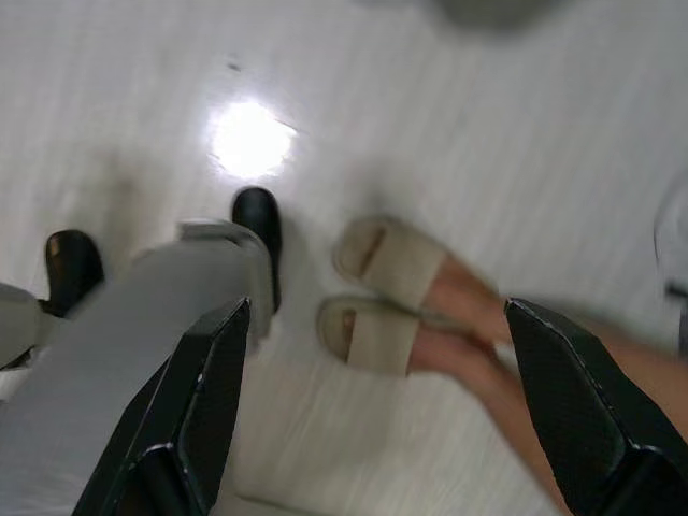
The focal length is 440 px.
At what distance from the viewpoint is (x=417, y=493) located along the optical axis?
714mm

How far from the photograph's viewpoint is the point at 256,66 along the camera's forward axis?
0.56m

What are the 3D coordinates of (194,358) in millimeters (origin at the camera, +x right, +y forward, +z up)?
(-29, 82, -20)

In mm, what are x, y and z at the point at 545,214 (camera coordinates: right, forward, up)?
(292, 633, 56)

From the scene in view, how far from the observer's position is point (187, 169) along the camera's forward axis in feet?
1.92

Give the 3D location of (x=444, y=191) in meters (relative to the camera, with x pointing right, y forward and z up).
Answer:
(0.140, 0.615, 0.086)

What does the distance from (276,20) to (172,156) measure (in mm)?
222

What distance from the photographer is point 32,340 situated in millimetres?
448

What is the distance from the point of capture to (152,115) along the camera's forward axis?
56.7 cm

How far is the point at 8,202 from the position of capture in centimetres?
57.4

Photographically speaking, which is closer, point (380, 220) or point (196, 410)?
point (196, 410)

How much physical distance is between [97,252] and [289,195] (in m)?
0.28

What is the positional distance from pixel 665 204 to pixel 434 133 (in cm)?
36.8

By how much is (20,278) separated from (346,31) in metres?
0.55

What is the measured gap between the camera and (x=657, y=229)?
650mm

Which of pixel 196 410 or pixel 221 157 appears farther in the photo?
pixel 221 157

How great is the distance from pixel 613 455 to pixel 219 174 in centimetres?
57.9

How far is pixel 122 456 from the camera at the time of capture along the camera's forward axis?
0.218 feet

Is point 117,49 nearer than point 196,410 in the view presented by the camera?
No

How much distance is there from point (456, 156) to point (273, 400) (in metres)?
0.45

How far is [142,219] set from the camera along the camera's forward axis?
592 millimetres
